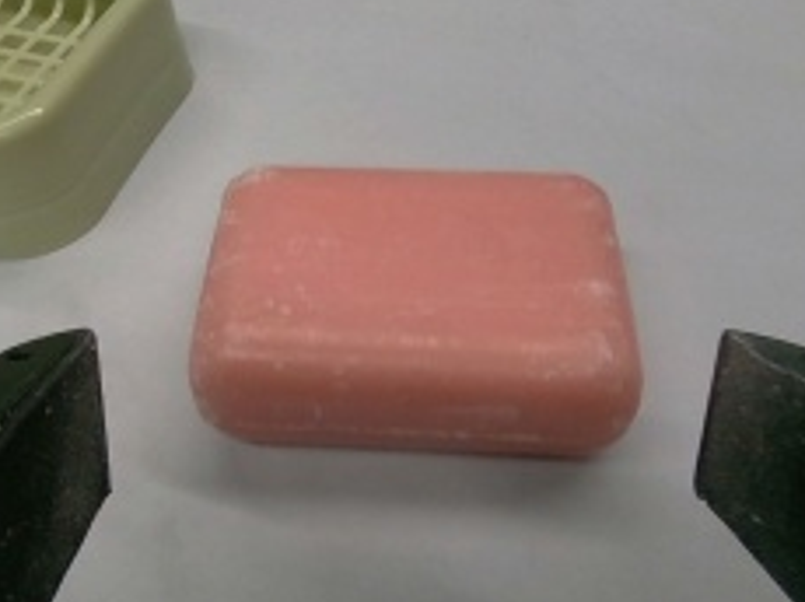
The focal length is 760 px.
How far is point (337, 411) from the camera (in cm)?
12.8
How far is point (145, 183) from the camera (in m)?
0.191
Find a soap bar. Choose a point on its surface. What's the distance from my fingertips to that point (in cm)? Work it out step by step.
Where the fingertips would meet: pixel (398, 386), depth ≈ 11.2 cm
Soap bar: pixel (411, 306), depth ≈ 12.8 cm
Ahead = object depth - fingertip depth = 12.8 - 11.2 = 1.6 cm
Right of the fingertips ≈ 0.3 cm
Down from the fingertips ≈ -1.3 cm
Straight-line distance = √(ahead² + right² + down²) = √(1.6² + 0.3² + (-1.3)²) = 2.1 cm
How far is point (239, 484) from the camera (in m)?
0.144
